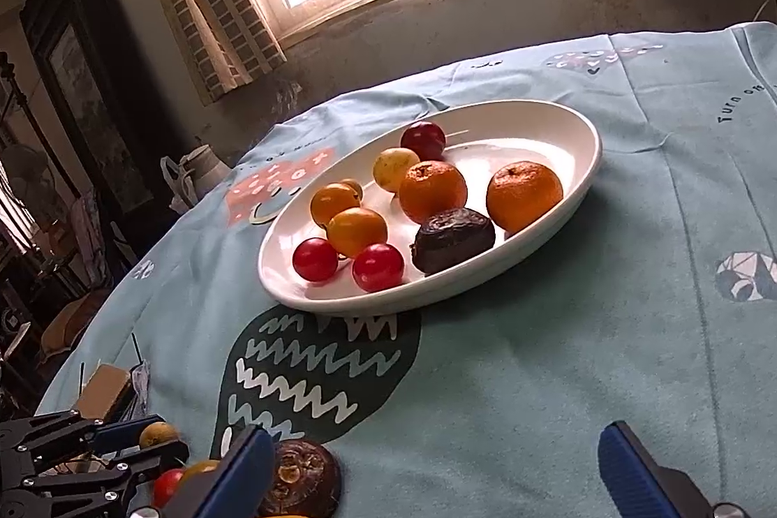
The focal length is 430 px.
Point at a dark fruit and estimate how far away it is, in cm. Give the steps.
Location: (462, 233)
Opposite edges: (412, 255), (489, 219)
Size in the image = √((489 - 412)² + (255 - 219)²) = 85 px
Physical size ≈ 4.7 cm
Depth = focal length × physical size / size in the image = 430 × 4.7 / 85 = 23.8 cm
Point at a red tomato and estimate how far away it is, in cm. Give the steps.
Location: (376, 268)
Opposite edges: (352, 274), (404, 260)
Size in the image = √((404 - 352)² + (274 - 260)²) = 54 px
Physical size ≈ 3.0 cm
Depth = focal length × physical size / size in the image = 430 × 3.0 / 54 = 23.9 cm
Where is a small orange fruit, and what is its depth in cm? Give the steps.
Location: (357, 227)
Opposite edges: (330, 243), (383, 217)
Size in the image = √((383 - 330)² + (243 - 217)²) = 59 px
Physical size ≈ 3.8 cm
Depth = focal length × physical size / size in the image = 430 × 3.8 / 59 = 27.7 cm
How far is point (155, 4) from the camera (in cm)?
98.0
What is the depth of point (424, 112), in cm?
44.8
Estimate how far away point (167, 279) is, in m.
0.402
